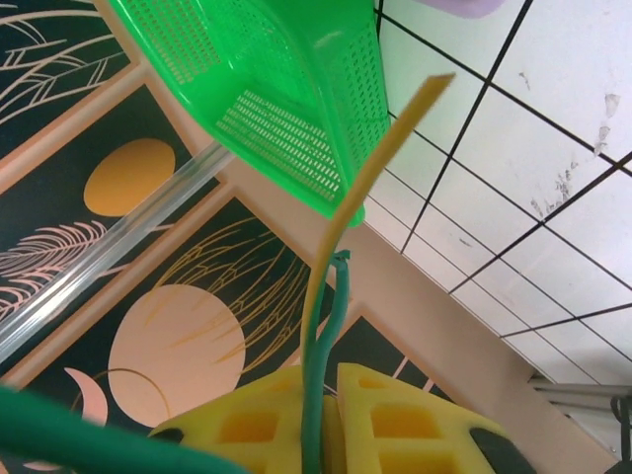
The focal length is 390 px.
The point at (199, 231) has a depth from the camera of 78 centimetres.
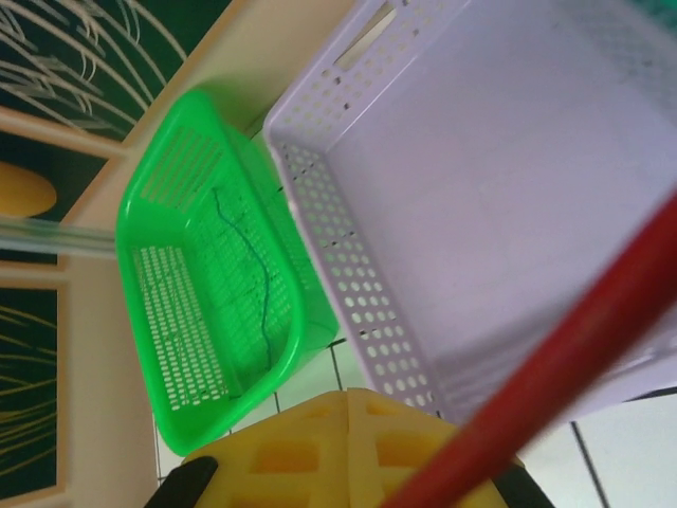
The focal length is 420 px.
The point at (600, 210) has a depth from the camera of 28 centimetres.
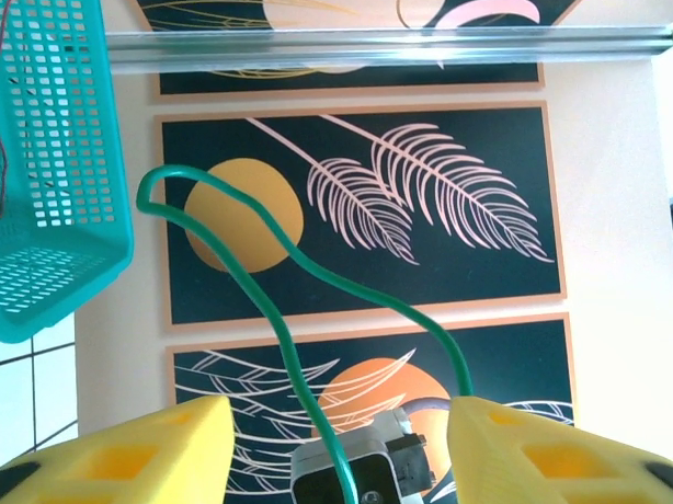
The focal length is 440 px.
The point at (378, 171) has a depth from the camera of 69 centimetres.
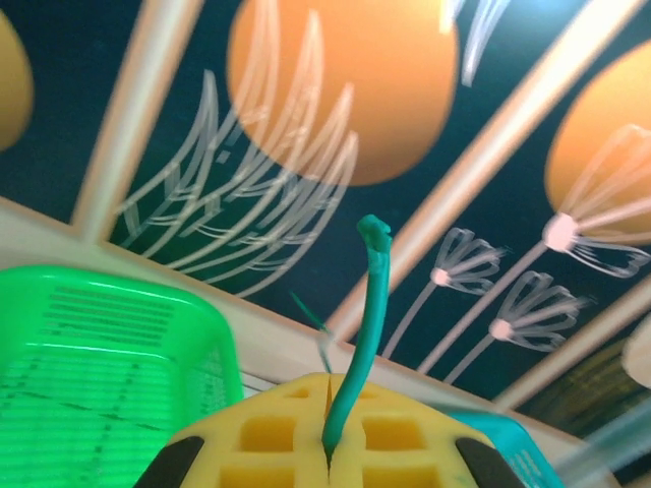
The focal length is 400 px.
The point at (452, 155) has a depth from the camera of 45 centimetres.
